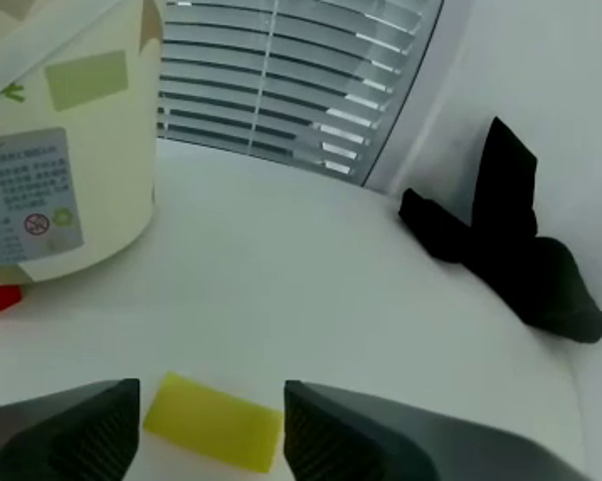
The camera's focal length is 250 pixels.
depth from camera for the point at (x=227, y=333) It's 14 centimeters away.
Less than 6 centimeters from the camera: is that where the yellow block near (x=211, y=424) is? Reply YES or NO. NO
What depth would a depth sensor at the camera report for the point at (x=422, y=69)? Depth: 24 centimeters.
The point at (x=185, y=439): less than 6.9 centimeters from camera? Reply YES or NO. NO
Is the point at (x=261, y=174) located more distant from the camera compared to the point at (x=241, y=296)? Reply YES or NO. YES
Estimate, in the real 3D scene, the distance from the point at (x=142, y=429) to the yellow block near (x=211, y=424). Just about 4 centimeters.
